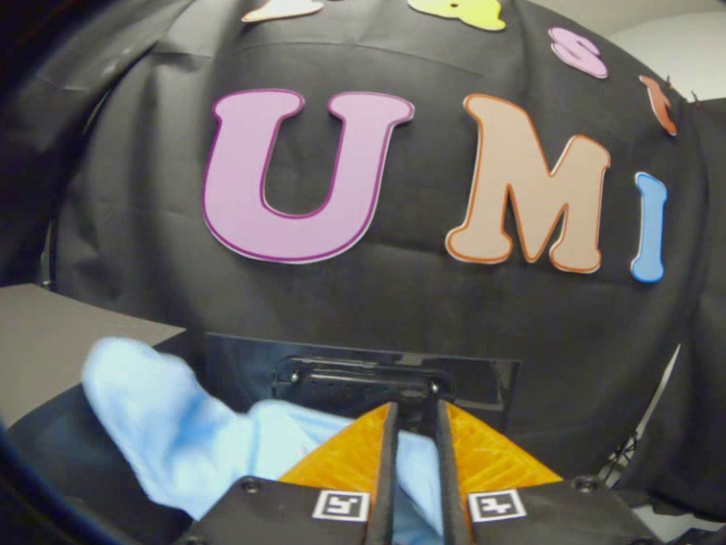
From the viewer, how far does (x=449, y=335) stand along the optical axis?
1.477ft

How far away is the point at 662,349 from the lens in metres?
0.490

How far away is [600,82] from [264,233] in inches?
30.85

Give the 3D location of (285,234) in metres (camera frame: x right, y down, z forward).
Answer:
(-0.109, -0.061, 0.429)

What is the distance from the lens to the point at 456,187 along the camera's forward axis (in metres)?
0.427

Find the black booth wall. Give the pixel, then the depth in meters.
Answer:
[429,312], 0.446 meters

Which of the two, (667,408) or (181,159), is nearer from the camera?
(181,159)

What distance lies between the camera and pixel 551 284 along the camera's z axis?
1.480ft

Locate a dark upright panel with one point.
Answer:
[361,379]

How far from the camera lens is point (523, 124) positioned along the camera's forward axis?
0.416 metres

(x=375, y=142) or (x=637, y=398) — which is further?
(x=637, y=398)

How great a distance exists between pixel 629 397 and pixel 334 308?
2.379 feet

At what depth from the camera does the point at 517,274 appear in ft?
1.461

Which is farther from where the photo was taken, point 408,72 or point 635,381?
point 635,381

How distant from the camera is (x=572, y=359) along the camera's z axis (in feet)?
1.540

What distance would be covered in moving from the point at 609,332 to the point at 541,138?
1.467ft

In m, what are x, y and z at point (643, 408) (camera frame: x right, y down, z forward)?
(0.722, 0.419, 0.505)

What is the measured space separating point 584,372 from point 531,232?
346mm

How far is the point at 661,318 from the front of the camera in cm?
48.0
